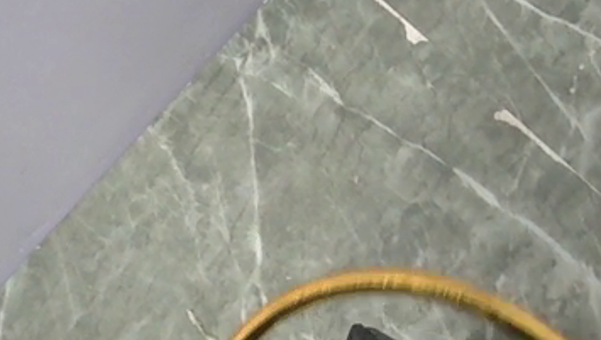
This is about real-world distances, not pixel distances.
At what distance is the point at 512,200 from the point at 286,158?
0.440ft

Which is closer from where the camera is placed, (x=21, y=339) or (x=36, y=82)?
(x=36, y=82)

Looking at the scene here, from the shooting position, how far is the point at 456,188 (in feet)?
1.46

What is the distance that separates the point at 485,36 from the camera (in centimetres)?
45.6

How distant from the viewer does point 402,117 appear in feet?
1.51

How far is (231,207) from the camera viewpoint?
1.578ft

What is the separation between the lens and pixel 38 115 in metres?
0.43

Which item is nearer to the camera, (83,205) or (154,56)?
(154,56)

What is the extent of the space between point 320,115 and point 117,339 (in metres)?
0.20

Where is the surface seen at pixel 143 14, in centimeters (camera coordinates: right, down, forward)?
(-9.4, -9.2, 43.5)

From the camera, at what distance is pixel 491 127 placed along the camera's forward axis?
0.45 meters

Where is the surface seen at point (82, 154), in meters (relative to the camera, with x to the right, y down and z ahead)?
(-0.149, -0.011, 0.489)

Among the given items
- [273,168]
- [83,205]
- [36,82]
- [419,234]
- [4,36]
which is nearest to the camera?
[4,36]

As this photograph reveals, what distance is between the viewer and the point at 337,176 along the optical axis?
0.47m

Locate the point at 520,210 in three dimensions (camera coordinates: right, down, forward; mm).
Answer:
(119, 24, 433)

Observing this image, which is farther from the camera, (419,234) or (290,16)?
(290,16)

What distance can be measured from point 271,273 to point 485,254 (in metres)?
0.13

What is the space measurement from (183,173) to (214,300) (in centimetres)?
8.9

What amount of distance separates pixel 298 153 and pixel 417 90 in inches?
3.12

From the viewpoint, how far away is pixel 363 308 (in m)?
0.45

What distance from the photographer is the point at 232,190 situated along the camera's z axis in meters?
0.48

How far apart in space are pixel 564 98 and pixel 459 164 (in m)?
0.06

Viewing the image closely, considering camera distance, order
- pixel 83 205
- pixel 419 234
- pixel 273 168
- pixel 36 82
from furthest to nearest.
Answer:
pixel 83 205
pixel 273 168
pixel 419 234
pixel 36 82
